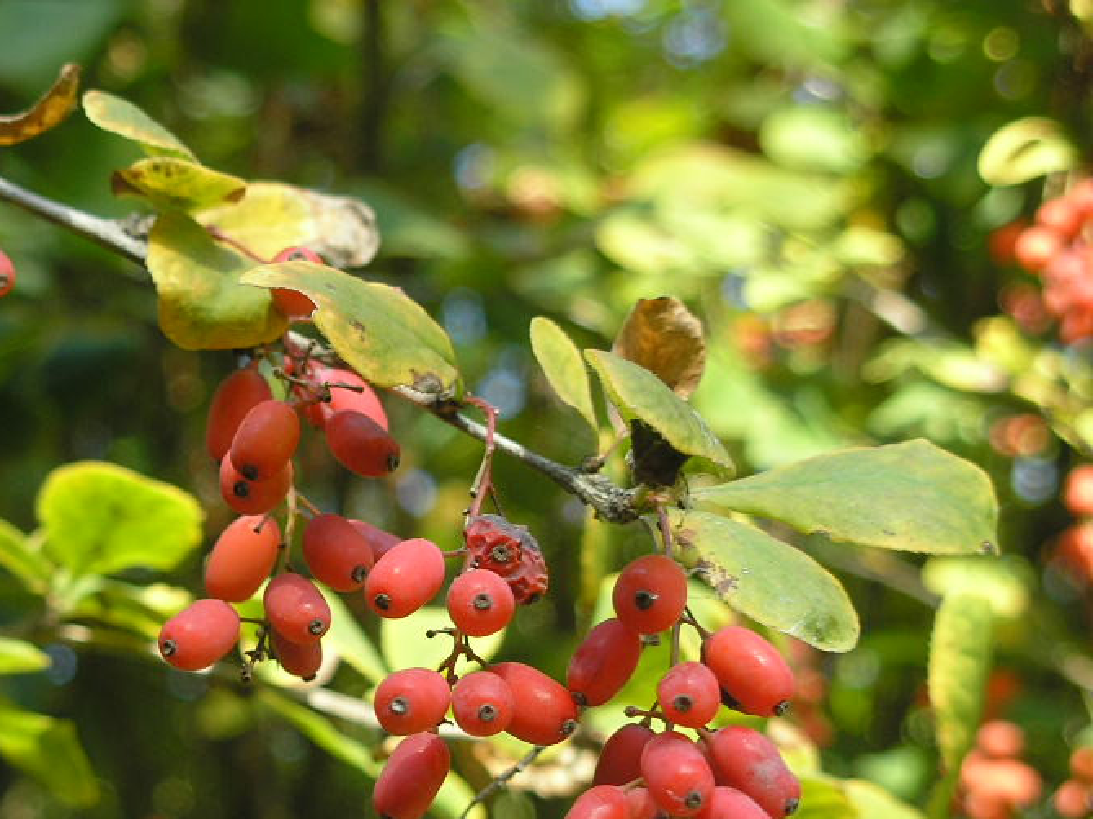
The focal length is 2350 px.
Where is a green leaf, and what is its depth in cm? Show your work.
Location: (873, 496)
Edges: (692, 493), (997, 506)
Apparent size = sqrt((997 - 692)^2 + (506 - 493)^2) = 305 px
Physical size ≈ 3.0 cm
Depth = focal length * physical size / apparent size = 2350 * 3.0 / 305 = 23.1 cm
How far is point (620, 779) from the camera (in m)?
0.239
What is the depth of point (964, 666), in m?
0.303
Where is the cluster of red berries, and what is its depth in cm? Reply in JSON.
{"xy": [674, 764], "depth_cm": 22.7}
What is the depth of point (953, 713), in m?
0.304
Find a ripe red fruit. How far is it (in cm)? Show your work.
Location: (754, 769)
Edges: (715, 733), (796, 808)
Apparent size = sqrt((796 - 715)^2 + (808 - 733)^2) = 110 px
Physical size ≈ 1.1 cm
Depth = focal length * physical size / apparent size = 2350 * 1.1 / 110 = 23.5 cm
